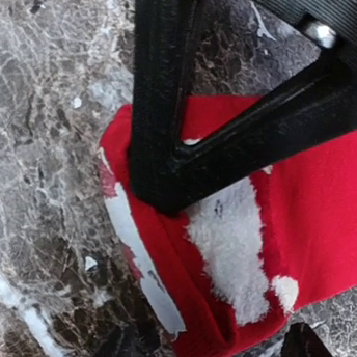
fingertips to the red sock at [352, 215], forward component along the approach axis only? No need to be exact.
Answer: 7 centimeters
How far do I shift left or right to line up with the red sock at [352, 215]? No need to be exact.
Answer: right 6 centimeters
